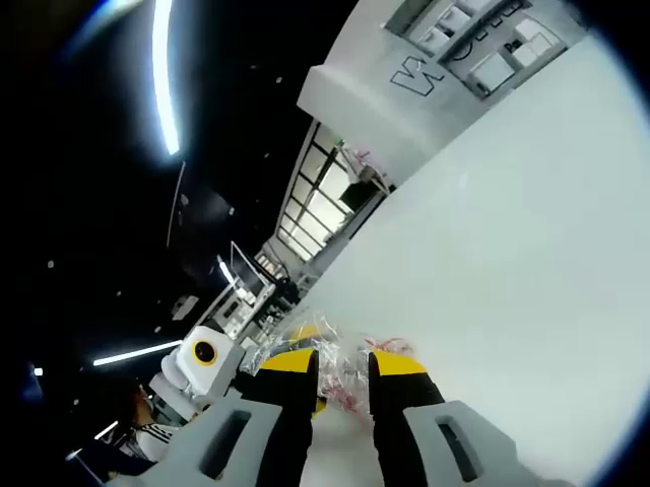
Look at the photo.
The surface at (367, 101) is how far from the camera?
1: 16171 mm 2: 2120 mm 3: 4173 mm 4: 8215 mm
2: 2120 mm

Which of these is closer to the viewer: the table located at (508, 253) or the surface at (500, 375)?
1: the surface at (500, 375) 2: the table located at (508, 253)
1: the surface at (500, 375)

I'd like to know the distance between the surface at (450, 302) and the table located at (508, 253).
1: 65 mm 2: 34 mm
1: 65 mm

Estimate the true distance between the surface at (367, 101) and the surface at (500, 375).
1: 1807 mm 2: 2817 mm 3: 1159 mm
2: 2817 mm

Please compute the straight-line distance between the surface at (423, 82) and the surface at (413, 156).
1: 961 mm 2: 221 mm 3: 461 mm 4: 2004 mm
1: 961 mm

